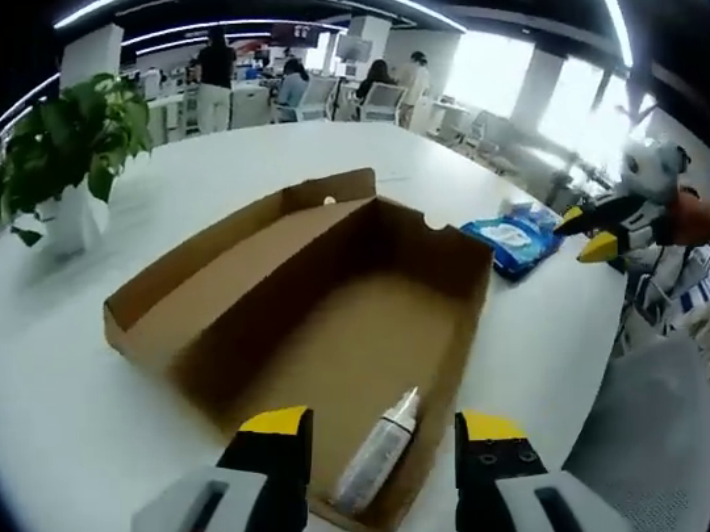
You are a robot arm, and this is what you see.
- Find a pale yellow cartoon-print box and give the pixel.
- This image doesn't seem to have a pale yellow cartoon-print box in it.
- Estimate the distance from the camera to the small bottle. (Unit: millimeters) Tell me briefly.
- Approximately 162 millimetres.
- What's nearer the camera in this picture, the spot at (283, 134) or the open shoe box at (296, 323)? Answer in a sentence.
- The open shoe box at (296, 323) is in front.
